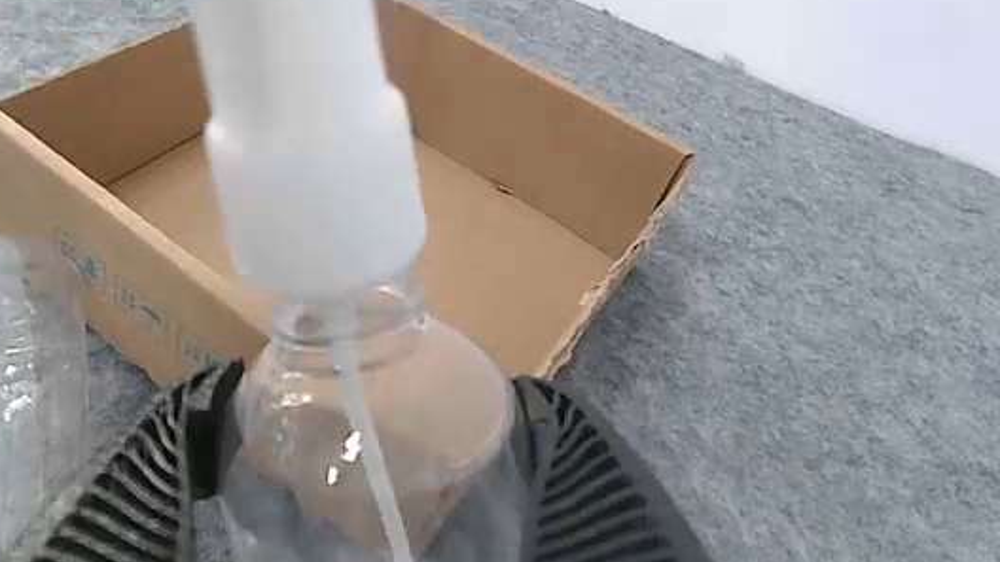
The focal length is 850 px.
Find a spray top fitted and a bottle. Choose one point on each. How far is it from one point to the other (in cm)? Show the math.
Spray top fitted: at (307, 137), depth ~ 8.3 cm
Bottle: at (375, 489), depth ~ 9.4 cm
Difference across the image ~ 3.8 cm
Depth difference = 9.4 - 8.3 = 1.1 cm
Straight-line distance = sqrt(difference across the image**2 + depth difference**2) = sqrt(3.8**2 + 1.1**2) = 4.0 cm
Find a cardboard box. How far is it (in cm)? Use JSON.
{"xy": [548, 186], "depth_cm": 31.4}
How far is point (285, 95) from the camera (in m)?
0.081
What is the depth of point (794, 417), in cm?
27.9
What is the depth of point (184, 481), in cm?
9.6
